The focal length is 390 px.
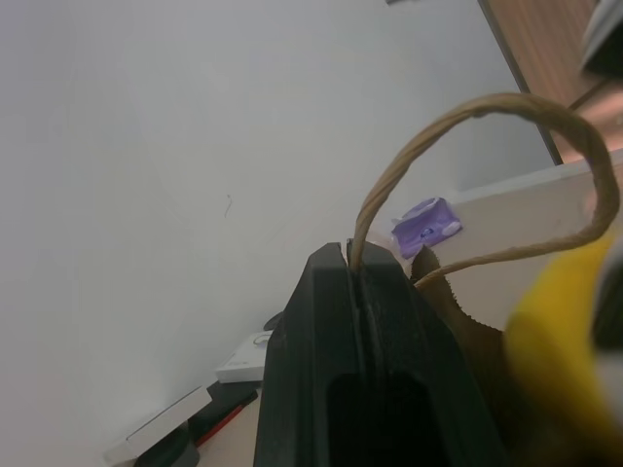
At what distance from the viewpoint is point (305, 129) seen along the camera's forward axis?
79.9 cm

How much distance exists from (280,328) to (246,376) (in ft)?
1.672

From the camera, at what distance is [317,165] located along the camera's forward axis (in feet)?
2.622

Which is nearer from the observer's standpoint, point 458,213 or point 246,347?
point 246,347

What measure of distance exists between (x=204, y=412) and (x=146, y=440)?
3.61 inches

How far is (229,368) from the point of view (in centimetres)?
56.1

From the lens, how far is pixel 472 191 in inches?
35.47

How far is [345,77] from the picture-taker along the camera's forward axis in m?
0.851

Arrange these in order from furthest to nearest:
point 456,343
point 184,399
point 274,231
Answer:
1. point 274,231
2. point 184,399
3. point 456,343

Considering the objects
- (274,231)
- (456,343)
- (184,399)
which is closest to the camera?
(456,343)

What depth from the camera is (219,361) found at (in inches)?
25.71

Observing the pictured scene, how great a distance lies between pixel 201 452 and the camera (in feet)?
1.545

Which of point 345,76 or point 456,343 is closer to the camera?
point 456,343

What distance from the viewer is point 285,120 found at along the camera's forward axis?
78.8 cm

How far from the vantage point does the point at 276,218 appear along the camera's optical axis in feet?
2.458

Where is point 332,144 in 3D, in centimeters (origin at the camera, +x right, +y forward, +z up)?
(4.5, 81.8, 19.4)

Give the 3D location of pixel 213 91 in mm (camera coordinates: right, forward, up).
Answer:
(-191, 753, 283)

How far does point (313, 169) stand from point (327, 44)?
0.292 metres

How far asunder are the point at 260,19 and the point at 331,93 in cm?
21.0

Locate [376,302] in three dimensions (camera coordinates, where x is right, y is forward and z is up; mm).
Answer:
(11, 67, -11)

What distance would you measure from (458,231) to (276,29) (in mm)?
554

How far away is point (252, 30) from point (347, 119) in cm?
26.6

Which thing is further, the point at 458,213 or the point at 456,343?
the point at 458,213
